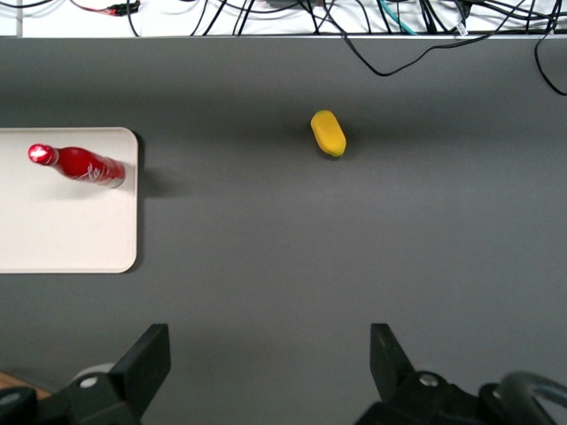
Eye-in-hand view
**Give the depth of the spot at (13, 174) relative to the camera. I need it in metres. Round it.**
0.63 metres

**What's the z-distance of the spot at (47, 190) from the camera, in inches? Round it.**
25 inches

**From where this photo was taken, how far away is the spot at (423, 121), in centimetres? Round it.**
63 centimetres

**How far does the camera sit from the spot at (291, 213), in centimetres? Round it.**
63 centimetres

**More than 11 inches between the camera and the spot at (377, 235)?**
yes

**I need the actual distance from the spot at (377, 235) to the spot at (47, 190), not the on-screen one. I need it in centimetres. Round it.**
62 centimetres

